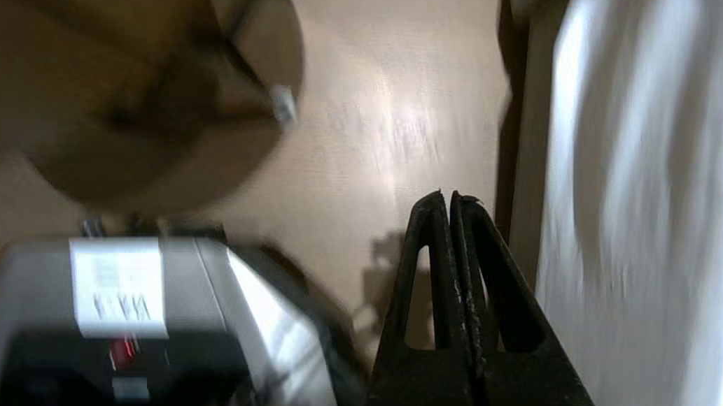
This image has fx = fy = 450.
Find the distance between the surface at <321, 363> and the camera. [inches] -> That's 21.6 inches.
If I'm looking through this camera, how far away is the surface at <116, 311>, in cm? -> 56.1 centimeters, roughly.
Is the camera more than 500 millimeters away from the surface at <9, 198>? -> Yes.
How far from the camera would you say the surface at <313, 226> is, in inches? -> Around 27.9 inches.
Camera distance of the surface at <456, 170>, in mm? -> The camera is 686 millimeters from the surface at <456, 170>.
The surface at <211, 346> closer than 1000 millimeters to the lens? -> Yes.
